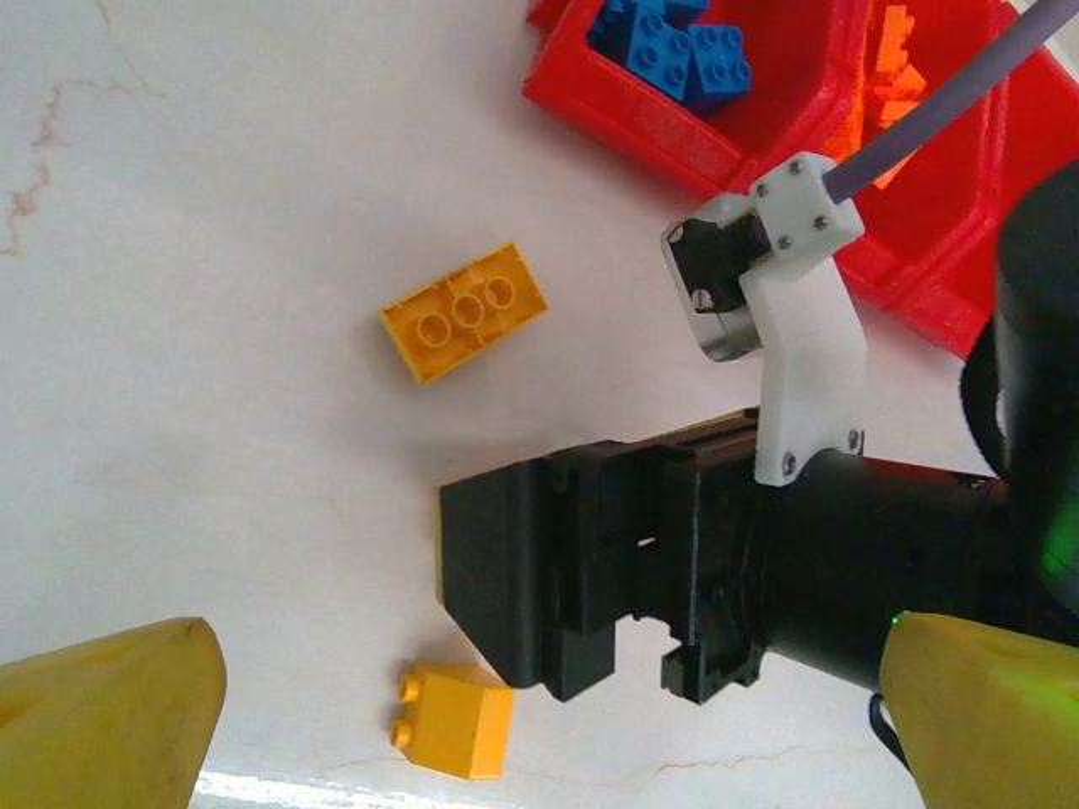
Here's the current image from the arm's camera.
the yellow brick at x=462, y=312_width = 3 centimeters.
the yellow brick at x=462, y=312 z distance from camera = 25 centimeters.
